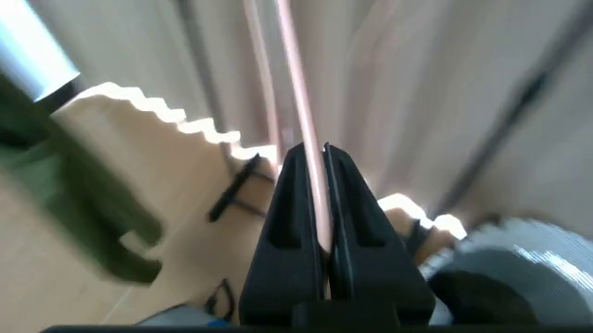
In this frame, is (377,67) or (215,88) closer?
(377,67)

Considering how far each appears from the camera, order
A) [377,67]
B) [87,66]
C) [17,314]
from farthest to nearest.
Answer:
[87,66] > [17,314] > [377,67]

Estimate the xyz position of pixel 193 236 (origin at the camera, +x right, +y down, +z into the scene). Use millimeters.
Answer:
(-392, 264, 1153)

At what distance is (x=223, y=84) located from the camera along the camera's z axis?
3.614ft

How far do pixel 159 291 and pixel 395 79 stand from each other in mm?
1025

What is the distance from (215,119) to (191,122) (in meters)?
0.167

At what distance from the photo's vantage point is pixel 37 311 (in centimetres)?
103.6

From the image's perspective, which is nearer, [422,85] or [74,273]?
[422,85]

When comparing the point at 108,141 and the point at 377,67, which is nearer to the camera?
the point at 377,67

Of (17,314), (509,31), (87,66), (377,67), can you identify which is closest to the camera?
(509,31)

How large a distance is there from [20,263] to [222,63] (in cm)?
108.4

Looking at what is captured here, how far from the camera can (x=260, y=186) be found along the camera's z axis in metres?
1.253

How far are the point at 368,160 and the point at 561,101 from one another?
0.547m

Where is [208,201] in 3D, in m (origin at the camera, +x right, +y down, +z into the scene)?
(-0.352, 0.138, 1.228)

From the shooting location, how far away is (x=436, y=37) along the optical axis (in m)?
0.667

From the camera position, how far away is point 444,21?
25.00 inches

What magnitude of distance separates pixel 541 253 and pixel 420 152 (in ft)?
1.324

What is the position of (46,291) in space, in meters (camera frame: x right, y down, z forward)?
(-0.894, 0.448, 1.071)

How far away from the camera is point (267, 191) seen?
124.3 centimetres

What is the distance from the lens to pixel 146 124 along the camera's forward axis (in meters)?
1.496

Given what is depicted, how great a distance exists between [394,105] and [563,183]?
0.515 metres

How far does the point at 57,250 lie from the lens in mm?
1156

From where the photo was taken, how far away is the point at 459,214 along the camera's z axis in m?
1.113
